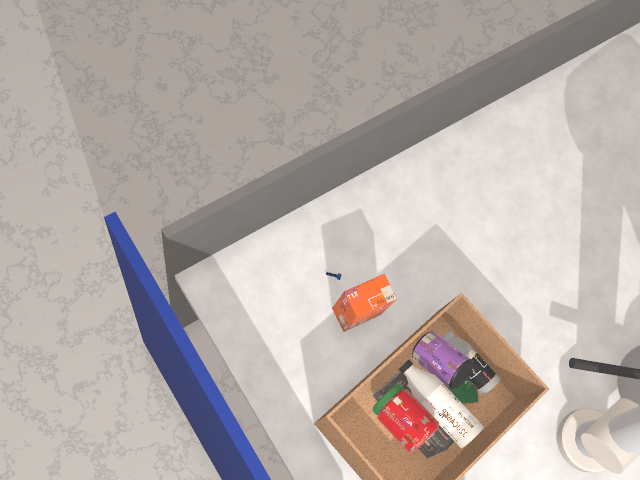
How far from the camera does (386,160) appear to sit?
197.9 centimetres

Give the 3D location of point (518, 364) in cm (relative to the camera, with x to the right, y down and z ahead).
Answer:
(40.6, 25.5, 172.3)

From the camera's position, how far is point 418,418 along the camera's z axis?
1.602m

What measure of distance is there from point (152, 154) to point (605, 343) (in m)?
1.420

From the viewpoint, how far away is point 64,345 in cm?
236.7

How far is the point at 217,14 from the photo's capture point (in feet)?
8.993

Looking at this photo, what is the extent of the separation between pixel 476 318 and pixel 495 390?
21.2 cm

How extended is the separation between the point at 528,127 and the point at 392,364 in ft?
2.256

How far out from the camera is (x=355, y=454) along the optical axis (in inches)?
64.15

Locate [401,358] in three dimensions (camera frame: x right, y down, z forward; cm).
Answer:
(17.8, 25.9, 184.2)

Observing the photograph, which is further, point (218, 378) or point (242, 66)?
point (242, 66)

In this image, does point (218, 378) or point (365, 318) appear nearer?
point (365, 318)

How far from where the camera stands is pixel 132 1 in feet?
8.893

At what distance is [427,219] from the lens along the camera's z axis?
1.950m

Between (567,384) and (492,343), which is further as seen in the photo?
(567,384)

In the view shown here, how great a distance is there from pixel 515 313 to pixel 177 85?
1327 mm

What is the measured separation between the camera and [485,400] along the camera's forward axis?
72.52 inches
